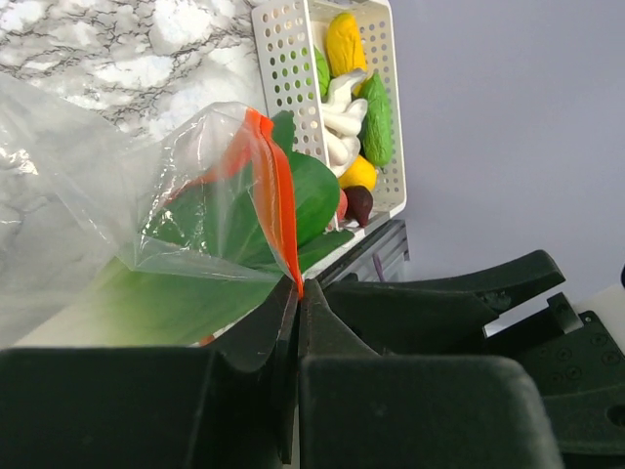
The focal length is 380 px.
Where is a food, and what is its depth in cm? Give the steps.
Pixel: (344, 46)
Endpoints: (326, 48), (361, 40)
Size in pixels = √((361 - 326)² + (48 - 40)²) = 36 px
Actual size ≈ 4.8 cm
Depth = focal length × actual size / size in pixels = 380 × 4.8 / 36 = 50.7 cm
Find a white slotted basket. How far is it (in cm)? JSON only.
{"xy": [289, 26], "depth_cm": 40.4}
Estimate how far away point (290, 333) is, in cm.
9.0
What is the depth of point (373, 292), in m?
0.203
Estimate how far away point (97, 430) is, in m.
0.030
